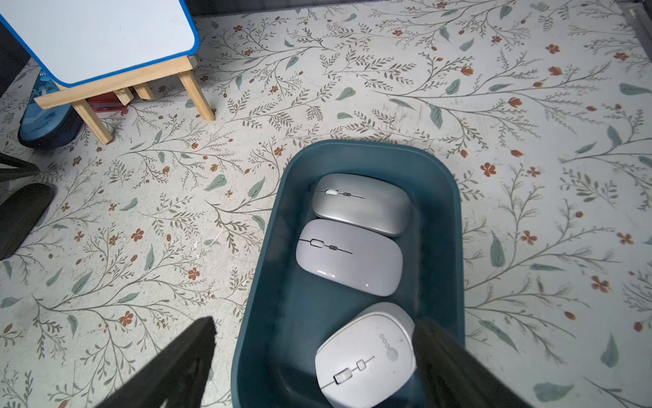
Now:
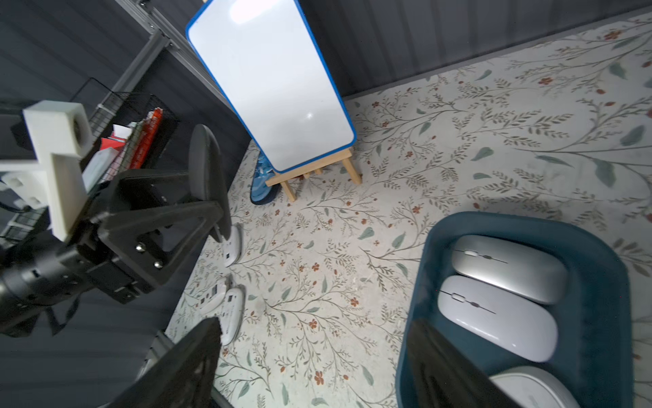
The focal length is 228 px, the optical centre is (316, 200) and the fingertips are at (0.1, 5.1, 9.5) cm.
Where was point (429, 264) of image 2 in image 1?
[286, 211]
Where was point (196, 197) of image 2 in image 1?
out of view
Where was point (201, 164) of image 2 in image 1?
out of view
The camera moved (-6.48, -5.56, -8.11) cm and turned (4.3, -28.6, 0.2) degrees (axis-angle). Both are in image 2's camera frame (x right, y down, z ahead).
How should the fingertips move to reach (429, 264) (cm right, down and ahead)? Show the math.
In image 1: (286, 211)
Lens distortion: small, but non-square pixels can throw off triangulation
Depth ~ 29.9 cm
Right of the camera ~ 14.8 cm
Down from the camera ~ 7.9 cm
Offset = (right, down, depth) - fingertips = (14.8, 7.9, 29.9) - (0.1, 5.1, 9.5) = (14.7, 2.8, 20.4) cm
Between the fingers? no
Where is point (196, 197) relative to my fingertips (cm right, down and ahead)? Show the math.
In image 1: out of view, so can't triangulate
Depth ~ 19.8 cm
Right of the camera = (x - centre x) * depth / focal length = (196 - 316) * 19.8 / 228 = -10.4 cm
Down from the camera = (y - centre y) * depth / focal length = (197 - 200) * 19.8 / 228 = -0.3 cm
Offset = (right, down, depth) - fingertips = (-10.4, -0.3, 19.8) - (0.1, 5.1, 9.5) = (-10.5, -5.4, 10.3) cm
Between the fingers? no
